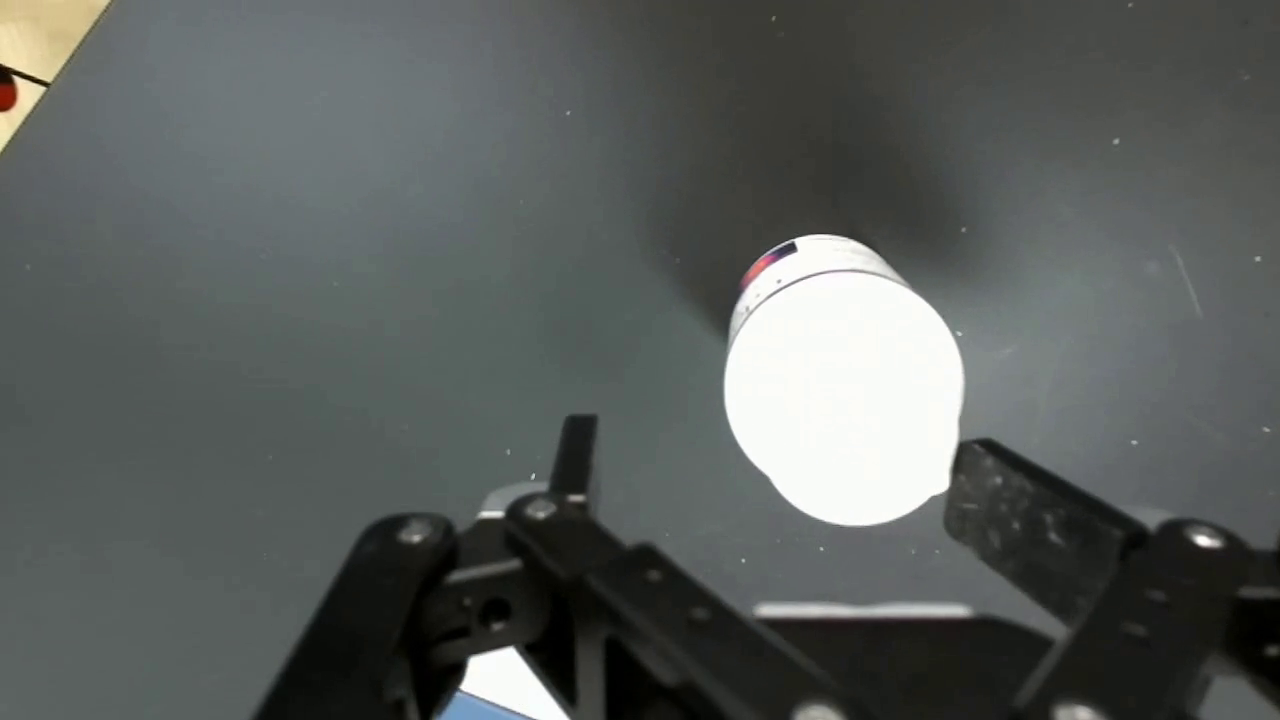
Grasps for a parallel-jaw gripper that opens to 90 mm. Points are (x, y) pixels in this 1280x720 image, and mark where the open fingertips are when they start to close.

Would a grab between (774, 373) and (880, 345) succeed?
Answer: No

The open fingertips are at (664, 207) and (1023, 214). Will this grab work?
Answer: No

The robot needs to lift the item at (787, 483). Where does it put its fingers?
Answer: [[694, 407], [971, 307]]

